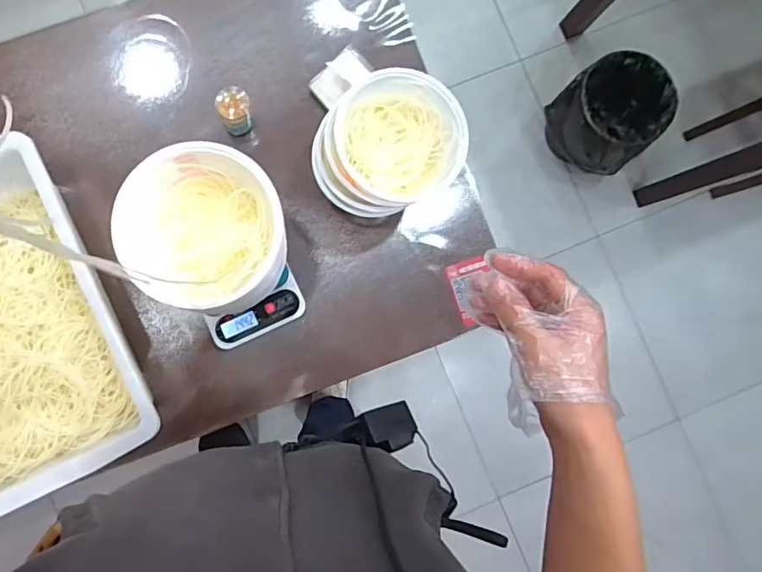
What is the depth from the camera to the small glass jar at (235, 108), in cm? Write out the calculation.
Edge pixels: (233, 86), (233, 136)
Real size across the view ≈ 7.5 cm
Size in the image = 136 - 86 = 50 px
Focal length ≈ 510 px
Depth = focal length * real size / size in the image = 510 * 7.5 / 50 = 76.5 cm
